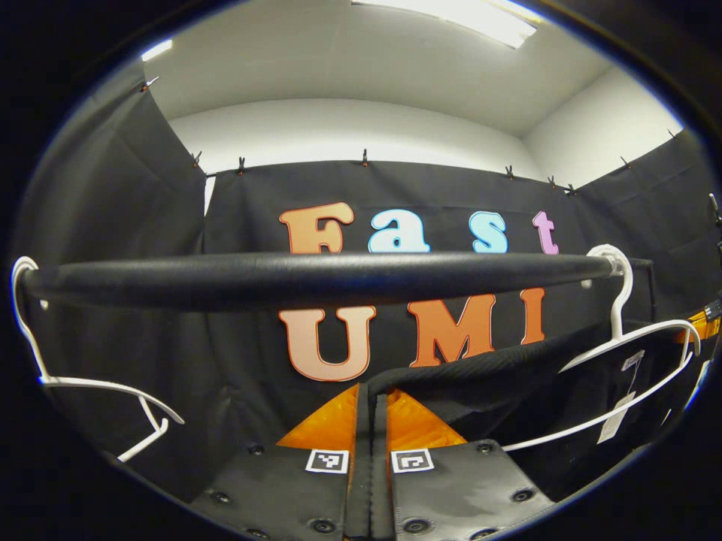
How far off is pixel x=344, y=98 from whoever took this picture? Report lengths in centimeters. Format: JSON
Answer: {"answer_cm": 176.8}
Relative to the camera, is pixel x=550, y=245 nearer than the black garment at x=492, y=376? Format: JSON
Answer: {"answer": false}
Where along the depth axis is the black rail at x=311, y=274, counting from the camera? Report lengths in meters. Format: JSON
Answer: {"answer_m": 0.064}
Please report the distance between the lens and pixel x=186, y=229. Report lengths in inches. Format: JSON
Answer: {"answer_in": 27.7}
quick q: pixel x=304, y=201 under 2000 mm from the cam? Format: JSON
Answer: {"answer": true}
